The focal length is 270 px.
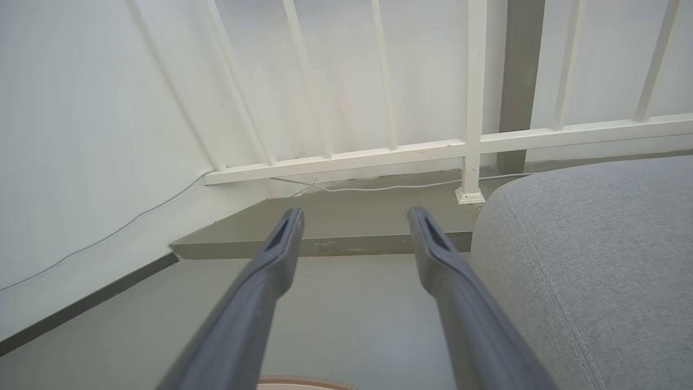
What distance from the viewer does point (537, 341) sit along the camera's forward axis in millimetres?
230

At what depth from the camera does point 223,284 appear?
778 millimetres

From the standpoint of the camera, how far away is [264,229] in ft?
2.82
